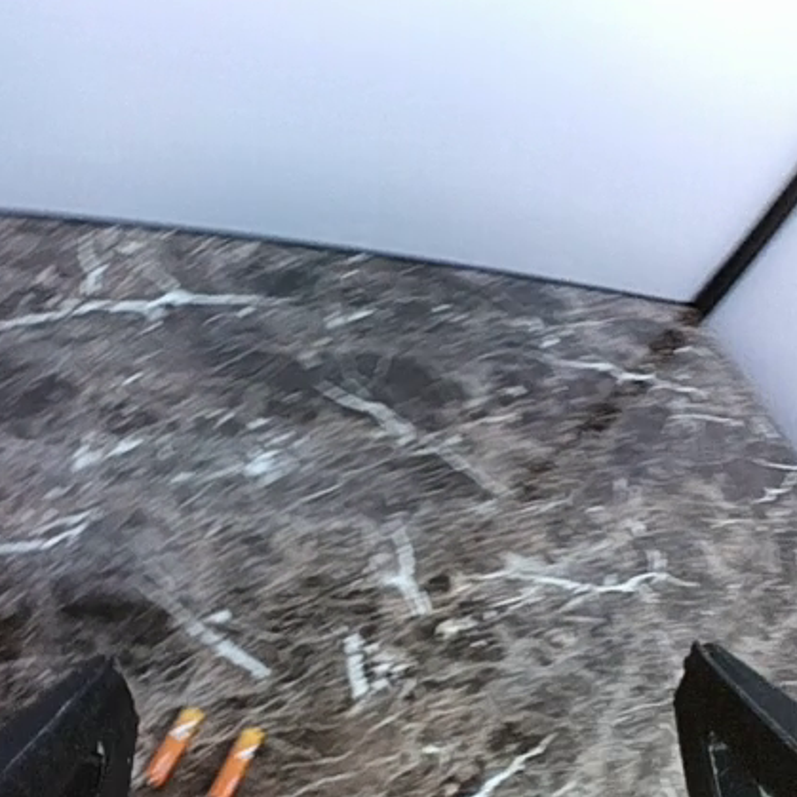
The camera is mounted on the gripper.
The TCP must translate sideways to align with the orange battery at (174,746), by 4.3 in left.
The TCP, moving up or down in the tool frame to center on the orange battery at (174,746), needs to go 7.7 in down.
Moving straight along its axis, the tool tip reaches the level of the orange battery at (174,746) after 4.0 in.
